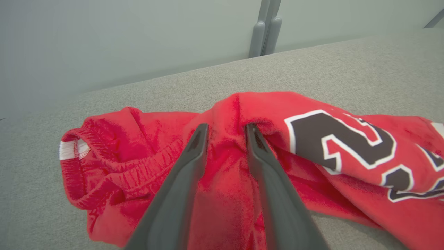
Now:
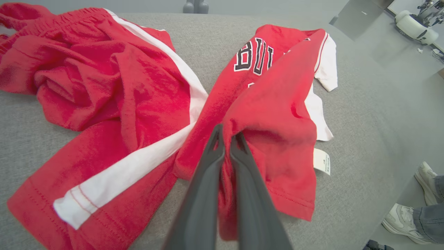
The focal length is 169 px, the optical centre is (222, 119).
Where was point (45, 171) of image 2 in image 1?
out of view
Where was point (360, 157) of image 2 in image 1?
out of view
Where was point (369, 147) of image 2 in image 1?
out of view
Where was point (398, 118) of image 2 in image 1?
out of view
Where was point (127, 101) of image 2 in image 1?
out of view
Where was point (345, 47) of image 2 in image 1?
out of view
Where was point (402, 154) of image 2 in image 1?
out of view
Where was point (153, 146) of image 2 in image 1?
out of view
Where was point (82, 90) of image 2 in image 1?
out of view
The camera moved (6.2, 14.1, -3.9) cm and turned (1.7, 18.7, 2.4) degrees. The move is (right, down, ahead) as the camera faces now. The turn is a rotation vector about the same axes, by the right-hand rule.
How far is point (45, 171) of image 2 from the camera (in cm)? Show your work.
Same point in image 1: out of view, so can't triangulate
Depth ≈ 12.1 cm
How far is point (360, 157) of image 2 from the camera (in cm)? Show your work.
Same point in image 1: out of view, so can't triangulate
Depth ≈ 26.0 cm
